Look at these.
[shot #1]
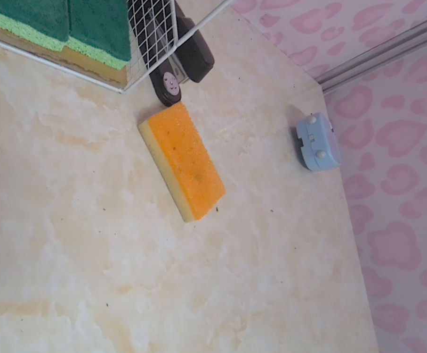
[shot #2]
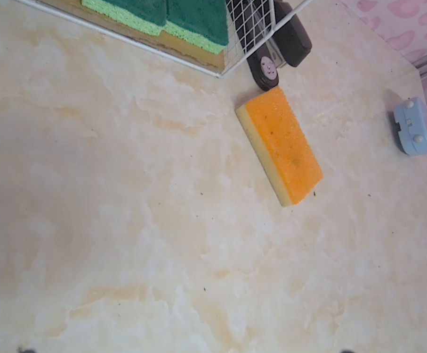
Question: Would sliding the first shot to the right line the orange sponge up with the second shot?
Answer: yes

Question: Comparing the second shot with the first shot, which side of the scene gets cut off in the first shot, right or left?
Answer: left

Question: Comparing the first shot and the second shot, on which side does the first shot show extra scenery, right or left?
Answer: right

